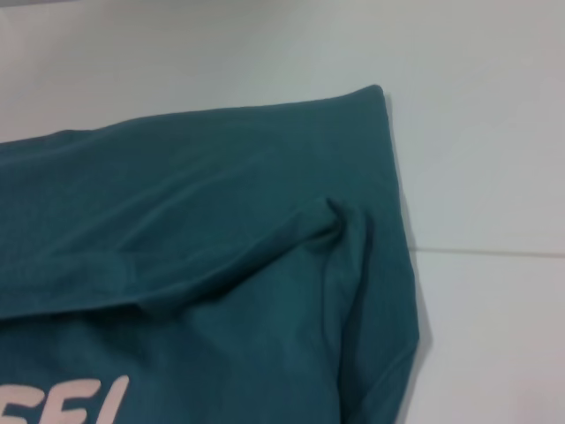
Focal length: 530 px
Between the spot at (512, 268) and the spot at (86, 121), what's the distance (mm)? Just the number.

494

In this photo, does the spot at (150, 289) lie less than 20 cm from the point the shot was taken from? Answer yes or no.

no

